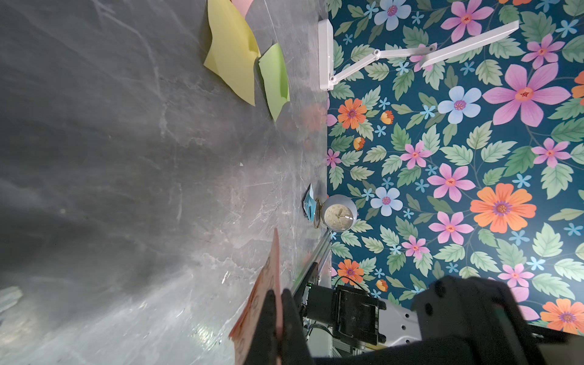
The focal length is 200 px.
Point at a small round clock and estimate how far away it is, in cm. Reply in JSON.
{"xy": [339, 208], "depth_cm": 50.3}
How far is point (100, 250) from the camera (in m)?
0.111
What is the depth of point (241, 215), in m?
0.230
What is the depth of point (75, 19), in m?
0.100
